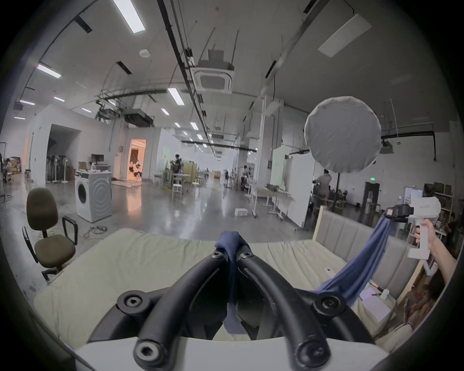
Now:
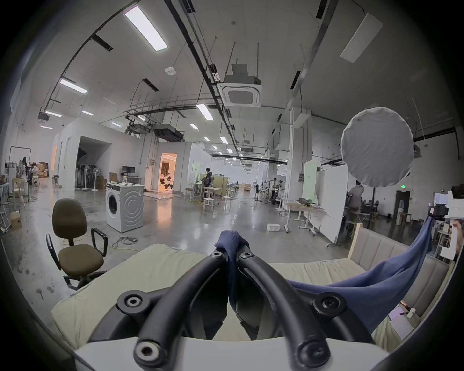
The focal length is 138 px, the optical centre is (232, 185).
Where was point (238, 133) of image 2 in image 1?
[209, 120]
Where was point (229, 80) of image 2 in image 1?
[202, 65]
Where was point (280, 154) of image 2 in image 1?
[251, 142]
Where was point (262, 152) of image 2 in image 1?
[232, 139]
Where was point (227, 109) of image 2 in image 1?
[199, 94]
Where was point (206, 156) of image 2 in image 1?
[175, 143]
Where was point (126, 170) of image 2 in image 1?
[95, 159]
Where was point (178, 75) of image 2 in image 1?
[153, 58]
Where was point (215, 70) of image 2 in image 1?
[190, 54]
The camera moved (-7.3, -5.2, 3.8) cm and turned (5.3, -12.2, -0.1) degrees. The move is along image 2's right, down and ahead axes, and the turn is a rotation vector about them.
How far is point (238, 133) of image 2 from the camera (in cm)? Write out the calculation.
Match in image 1: (209, 120)
Lens distortion: too large to triangulate
Depth by eye ≈ 860.4 cm
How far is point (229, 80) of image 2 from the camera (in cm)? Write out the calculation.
Match in image 1: (202, 65)
Lens distortion: too large to triangulate
Depth by eye ≈ 255.0 cm
